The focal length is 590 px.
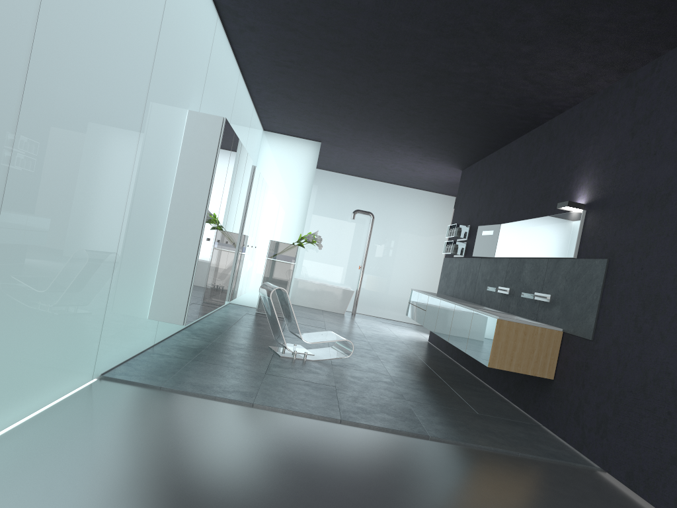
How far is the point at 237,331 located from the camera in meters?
8.83

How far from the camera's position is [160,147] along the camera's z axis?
17.6ft

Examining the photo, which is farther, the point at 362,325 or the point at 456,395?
the point at 362,325

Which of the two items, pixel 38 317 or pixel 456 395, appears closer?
pixel 38 317

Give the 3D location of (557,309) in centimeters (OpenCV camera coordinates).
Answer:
(245, 48, 656)

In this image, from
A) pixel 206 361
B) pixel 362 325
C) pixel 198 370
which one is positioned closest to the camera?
pixel 198 370

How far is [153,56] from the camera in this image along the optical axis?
15.4 feet

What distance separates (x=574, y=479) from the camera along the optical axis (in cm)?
469

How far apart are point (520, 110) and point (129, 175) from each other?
17.6 ft

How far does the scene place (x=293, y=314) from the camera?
7461 millimetres

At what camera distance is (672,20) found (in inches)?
189

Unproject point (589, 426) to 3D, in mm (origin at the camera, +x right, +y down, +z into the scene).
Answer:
(2326, 1478, 5435)

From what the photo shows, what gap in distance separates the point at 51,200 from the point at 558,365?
518cm

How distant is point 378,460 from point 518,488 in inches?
40.4

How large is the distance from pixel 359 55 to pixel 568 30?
2.53m

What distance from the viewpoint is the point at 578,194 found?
6643 mm

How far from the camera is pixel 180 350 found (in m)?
6.63

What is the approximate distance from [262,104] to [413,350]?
5.19 m

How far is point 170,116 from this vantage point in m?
5.51

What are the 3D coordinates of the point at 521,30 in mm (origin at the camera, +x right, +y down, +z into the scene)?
(1717, -2214, 5486)

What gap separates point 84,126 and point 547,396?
528 cm

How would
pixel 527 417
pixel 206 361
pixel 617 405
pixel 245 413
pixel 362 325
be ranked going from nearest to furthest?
pixel 245 413 < pixel 617 405 < pixel 206 361 < pixel 527 417 < pixel 362 325

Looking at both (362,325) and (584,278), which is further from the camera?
(362,325)
